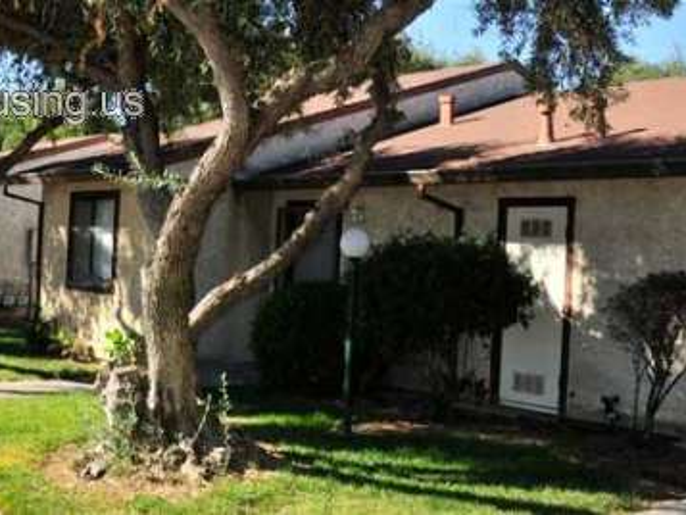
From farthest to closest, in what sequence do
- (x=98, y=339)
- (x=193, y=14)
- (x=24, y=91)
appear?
(x=98, y=339) > (x=24, y=91) > (x=193, y=14)

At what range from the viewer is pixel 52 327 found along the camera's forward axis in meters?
17.1

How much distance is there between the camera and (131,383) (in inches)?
316

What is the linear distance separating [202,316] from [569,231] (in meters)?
4.42

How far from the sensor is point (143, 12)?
807 cm

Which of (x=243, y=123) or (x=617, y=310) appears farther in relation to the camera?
(x=617, y=310)

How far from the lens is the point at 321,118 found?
1515cm

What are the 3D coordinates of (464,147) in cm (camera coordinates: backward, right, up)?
(-1363, 140, 128)

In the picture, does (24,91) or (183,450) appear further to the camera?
(24,91)

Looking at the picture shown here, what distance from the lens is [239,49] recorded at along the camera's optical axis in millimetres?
8506

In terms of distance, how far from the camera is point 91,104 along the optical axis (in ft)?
39.6

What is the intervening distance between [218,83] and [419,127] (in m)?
9.88

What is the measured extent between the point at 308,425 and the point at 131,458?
2.60 metres

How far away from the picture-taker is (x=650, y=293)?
9354mm

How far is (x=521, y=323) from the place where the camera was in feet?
36.9

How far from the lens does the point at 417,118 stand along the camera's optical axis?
698 inches

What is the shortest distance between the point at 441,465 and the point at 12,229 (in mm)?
16862

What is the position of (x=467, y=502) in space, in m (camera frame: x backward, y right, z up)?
(-7.34, 0.78, -1.53)

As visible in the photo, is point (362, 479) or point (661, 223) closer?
point (362, 479)

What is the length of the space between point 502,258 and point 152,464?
4.39 m

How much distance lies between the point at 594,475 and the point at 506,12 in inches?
151

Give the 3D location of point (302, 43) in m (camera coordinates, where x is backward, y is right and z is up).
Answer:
(-8.84, -0.31, 1.63)

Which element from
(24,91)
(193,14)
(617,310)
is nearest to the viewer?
(193,14)
